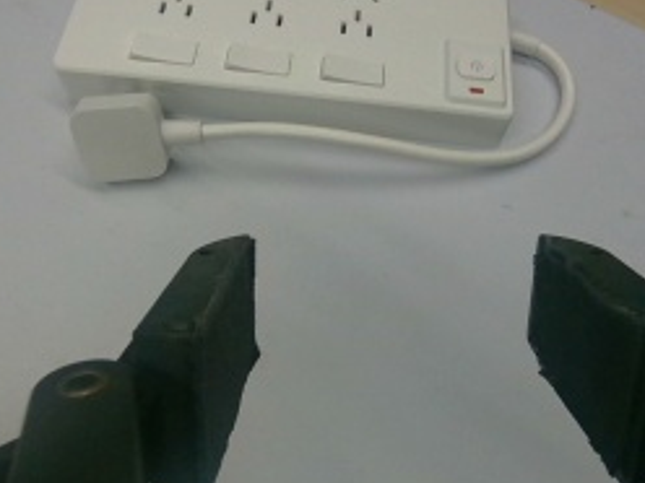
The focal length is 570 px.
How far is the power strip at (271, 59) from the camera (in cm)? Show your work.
Actual size ~ 21.3 cm
Edge pixels: (55, 59), (511, 59)
Size in the image = 511 - 55 = 456 px
Distance from the camera = focal length * actual size / size in the image = 570 * 21.3 / 456 = 26.6 cm
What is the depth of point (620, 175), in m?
0.279
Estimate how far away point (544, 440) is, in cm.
22.3
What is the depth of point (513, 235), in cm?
26.1
